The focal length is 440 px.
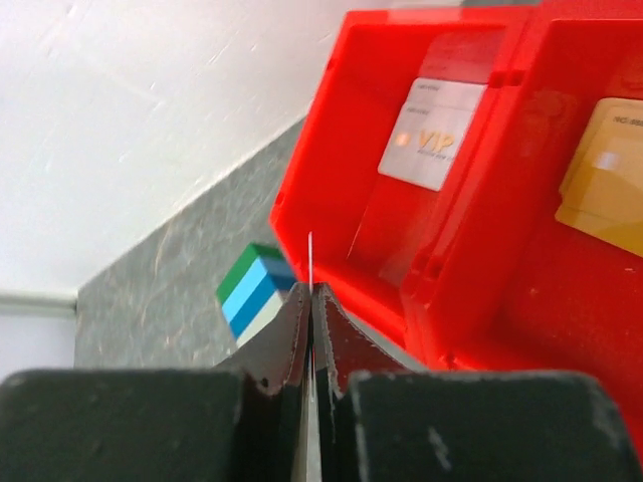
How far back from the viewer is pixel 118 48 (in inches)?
12.13

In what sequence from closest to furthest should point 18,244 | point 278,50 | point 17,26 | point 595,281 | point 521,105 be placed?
point 521,105, point 595,281, point 17,26, point 278,50, point 18,244

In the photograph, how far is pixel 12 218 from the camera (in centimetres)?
49.3

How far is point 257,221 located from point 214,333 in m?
0.123

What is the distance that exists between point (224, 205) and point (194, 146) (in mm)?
72

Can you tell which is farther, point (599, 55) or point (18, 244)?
point (18, 244)

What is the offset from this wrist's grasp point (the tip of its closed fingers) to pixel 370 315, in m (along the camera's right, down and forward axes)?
(0.032, 0.028, 0.114)

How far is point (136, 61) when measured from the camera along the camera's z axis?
0.322 m

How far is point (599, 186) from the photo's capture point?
217 millimetres

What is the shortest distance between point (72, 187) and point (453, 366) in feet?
1.401

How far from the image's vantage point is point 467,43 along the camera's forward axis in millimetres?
227

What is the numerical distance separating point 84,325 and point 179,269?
0.960ft

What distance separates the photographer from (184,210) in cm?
52.8

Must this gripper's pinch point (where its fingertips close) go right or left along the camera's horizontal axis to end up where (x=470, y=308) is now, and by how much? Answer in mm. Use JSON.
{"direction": "right", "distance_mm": 78}

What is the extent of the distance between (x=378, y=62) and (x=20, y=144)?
12.74 inches

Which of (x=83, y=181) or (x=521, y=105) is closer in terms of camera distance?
(x=521, y=105)

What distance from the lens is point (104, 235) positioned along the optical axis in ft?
1.871

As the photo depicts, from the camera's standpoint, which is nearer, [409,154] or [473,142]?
[473,142]

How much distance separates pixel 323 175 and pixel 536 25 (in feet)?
0.480

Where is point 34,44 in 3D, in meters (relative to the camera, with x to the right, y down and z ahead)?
(-0.196, -0.134, 0.292)

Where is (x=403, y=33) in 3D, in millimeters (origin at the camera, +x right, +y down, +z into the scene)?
(46, -117, 244)

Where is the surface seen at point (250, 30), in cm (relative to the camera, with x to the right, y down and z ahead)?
(-5.2, -15.3, 31.5)

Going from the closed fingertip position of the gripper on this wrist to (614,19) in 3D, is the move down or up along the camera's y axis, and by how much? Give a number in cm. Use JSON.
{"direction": "up", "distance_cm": 10.0}

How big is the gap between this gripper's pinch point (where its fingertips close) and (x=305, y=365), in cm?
6.7

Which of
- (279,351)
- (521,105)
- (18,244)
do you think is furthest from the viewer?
(18,244)

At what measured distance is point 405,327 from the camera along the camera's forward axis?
24.0 centimetres

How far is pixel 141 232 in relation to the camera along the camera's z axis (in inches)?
22.67
